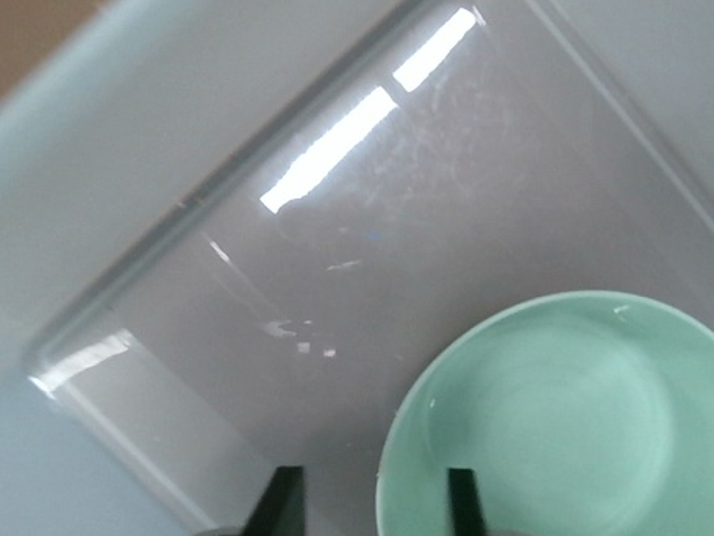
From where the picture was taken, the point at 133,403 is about 22 cm away.
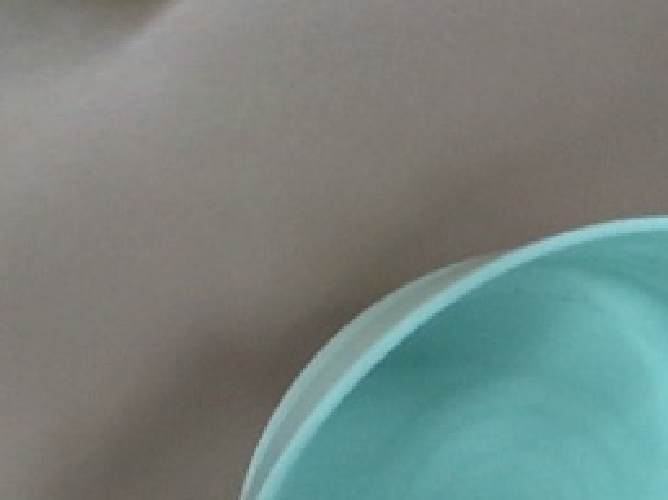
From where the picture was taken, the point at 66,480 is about 27 cm away.
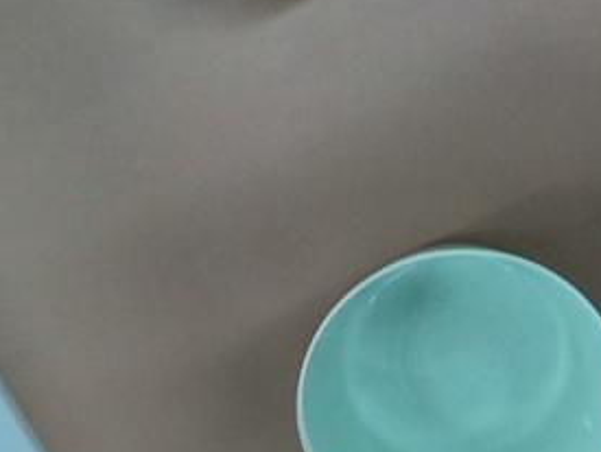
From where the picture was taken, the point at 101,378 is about 37 cm away.
